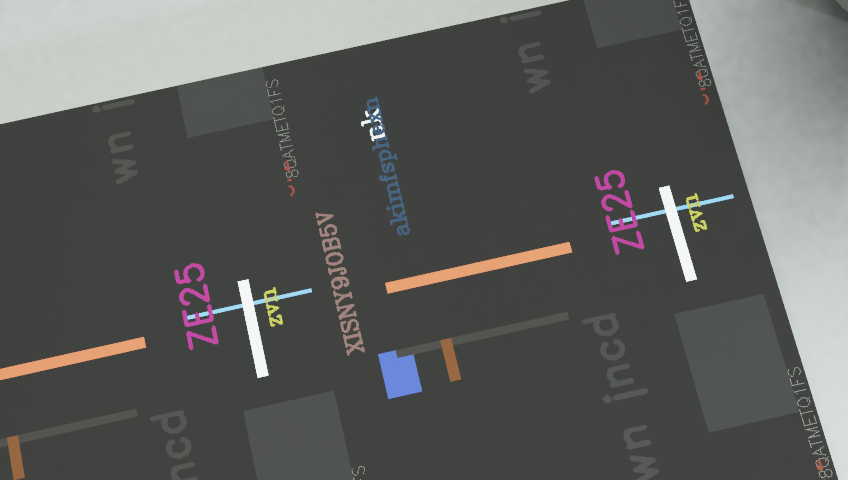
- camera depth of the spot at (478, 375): 0.494 m
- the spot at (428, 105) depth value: 0.520 m
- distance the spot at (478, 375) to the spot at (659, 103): 0.074 m
